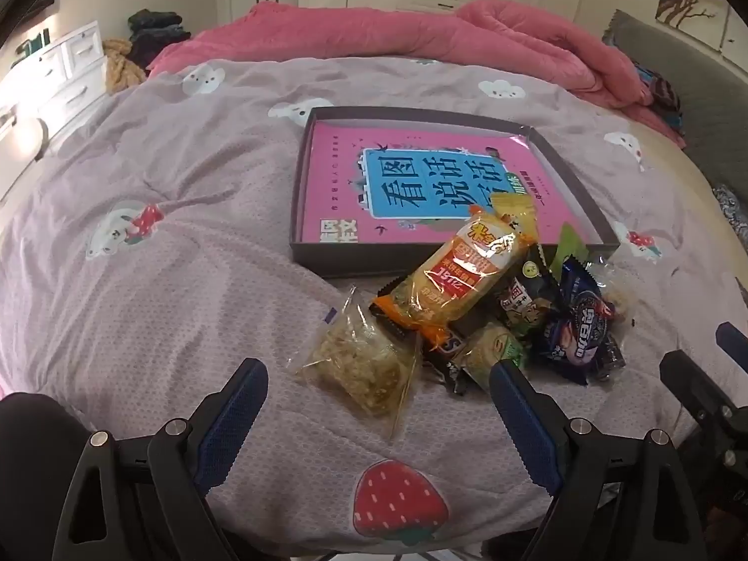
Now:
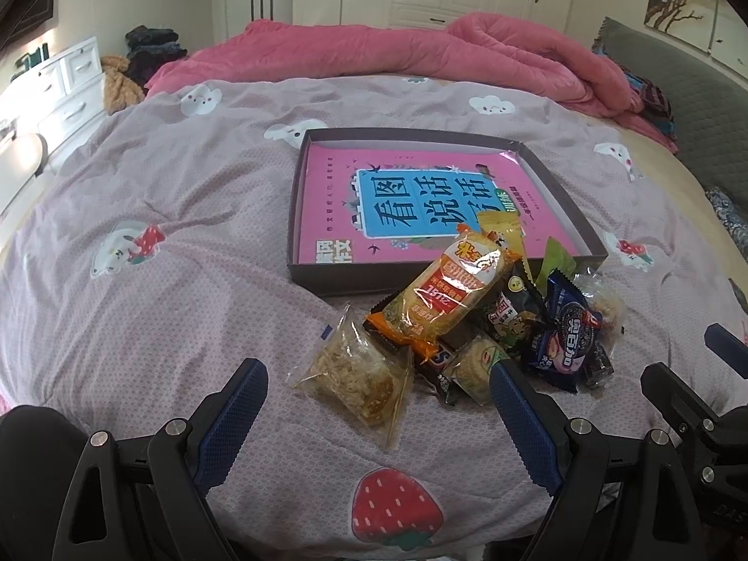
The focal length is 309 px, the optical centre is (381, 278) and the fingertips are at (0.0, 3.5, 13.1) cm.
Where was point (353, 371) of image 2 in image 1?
[358, 358]
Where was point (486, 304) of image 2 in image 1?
[498, 289]
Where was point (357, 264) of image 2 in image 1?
[363, 245]
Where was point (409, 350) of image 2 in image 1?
[418, 336]
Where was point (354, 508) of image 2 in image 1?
[356, 502]
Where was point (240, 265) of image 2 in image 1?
[240, 244]
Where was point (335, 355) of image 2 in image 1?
[339, 340]
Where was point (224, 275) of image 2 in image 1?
[222, 254]
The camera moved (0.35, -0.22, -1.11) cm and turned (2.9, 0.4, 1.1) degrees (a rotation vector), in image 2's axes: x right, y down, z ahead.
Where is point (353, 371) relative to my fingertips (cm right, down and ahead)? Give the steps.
In image 1: (358, 358)
Lens distortion: small
With the camera's turn undone = (358, 358) rotated by (-2.9, -0.4, -1.1) degrees = (357, 375)
Parallax in x = 357 - 353 = 4 px, too small to triangulate
Estimated depth ≈ 17.2 cm
Right of the camera ≈ -1.6 cm
Down from the camera ≈ 5.4 cm
Offset = (right, down, depth) - fingertips = (-1.6, 5.4, 17.2) - (0.0, 3.5, 13.1) = (-1.6, 1.9, 4.1) cm
Would the fingertips close on that exact spot? no
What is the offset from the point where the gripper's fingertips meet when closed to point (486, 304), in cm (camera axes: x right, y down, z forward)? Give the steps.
In image 1: (498, 289)
Lens distortion: too large to triangulate
Estimated depth ≈ 19.9 cm
Right of the camera ≈ 7.0 cm
Down from the camera ≈ 1.7 cm
Offset = (right, down, depth) - fingertips = (7.0, 1.7, 19.9) - (0.0, 3.5, 13.1) = (7.0, -1.8, 6.8) cm
Would the fingertips close on that exact spot? no
